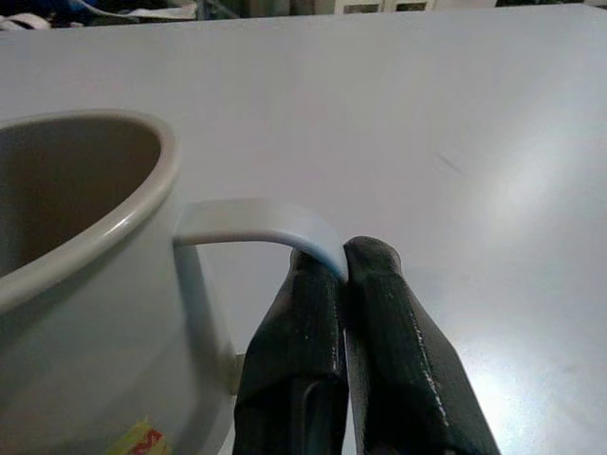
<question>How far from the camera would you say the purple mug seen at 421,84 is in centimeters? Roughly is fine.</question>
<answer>I don't see the purple mug anywhere in the frame.</answer>
<question>How far off is the spot at pixel 45,331 from whoever took this picture in centimeters? Roughly is fine.</question>
<answer>The depth of the spot at pixel 45,331 is 6 centimetres.</answer>
<question>Find the distance between the white mug seen at 76,284 and the camera. Measure in centimeters. Roughly is fine.</question>
<answer>In this image, the depth of the white mug seen at 76,284 is roughly 6 centimetres.</answer>
